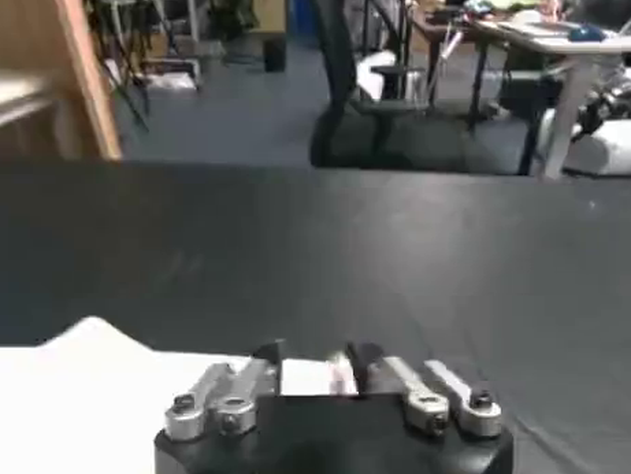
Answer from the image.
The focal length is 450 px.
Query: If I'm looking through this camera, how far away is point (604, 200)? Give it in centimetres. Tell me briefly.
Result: Measured from the camera, point (604, 200) is 44.7 cm away.
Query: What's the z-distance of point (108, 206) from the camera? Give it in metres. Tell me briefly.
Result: Measured from the camera, point (108, 206) is 0.439 m away.
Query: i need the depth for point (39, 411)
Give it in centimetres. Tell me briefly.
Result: Point (39, 411) lies at roughly 22.5 cm from the camera.
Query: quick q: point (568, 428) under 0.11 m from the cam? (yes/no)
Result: No
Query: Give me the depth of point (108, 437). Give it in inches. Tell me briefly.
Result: Point (108, 437) sits 8.4 in from the camera.
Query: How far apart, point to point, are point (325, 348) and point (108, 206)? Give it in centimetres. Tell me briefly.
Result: Straight-line distance, point (325, 348) to point (108, 206): 28.8 cm.
